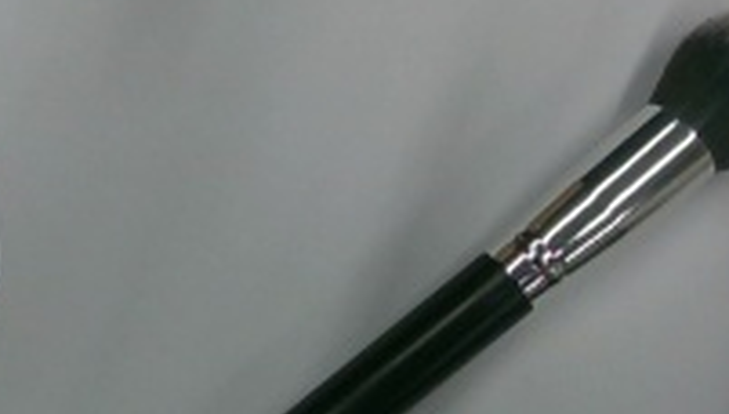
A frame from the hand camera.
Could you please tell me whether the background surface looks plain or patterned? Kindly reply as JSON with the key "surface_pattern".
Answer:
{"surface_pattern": "plain"}
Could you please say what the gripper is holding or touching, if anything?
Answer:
Nothing visible; no gripper in view
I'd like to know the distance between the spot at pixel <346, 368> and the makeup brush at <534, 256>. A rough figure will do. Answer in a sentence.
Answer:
The actual distance between the spot at pixel <346, 368> and the makeup brush at <534, 256> is close to 5 centimetres.
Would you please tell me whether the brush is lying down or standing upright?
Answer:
The brush is lying down on the surface.
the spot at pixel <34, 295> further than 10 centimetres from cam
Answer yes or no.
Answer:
Yes.
